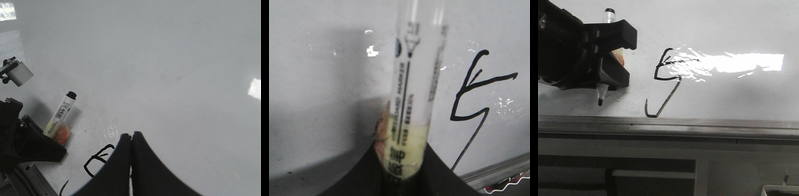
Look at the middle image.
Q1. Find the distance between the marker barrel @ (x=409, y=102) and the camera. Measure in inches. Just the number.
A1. 2.6

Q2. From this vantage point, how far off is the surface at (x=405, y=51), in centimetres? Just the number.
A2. 6.2

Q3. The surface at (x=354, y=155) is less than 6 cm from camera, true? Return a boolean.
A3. false

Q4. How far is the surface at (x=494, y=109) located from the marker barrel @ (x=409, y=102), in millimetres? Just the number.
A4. 121

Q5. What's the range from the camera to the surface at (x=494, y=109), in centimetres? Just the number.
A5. 16.3

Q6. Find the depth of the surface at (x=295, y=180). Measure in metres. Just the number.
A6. 0.117

